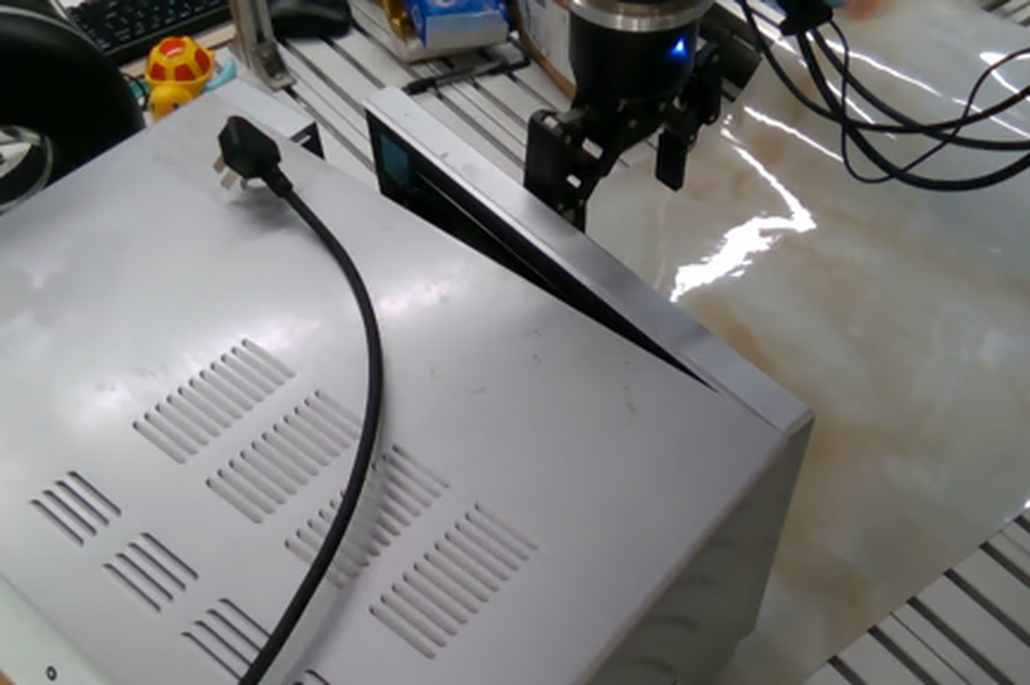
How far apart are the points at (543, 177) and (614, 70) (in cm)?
8.6
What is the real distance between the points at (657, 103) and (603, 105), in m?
0.04
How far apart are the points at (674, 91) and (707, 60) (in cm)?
3.0
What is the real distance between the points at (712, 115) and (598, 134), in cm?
10.4
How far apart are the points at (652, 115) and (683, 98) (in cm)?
5.8
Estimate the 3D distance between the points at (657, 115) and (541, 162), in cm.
8.6
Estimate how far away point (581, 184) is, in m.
0.68
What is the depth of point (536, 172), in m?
0.67
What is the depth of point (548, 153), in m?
0.65
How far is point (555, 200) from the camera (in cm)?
67.1
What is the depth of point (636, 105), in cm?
66.9
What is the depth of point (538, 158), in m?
0.66
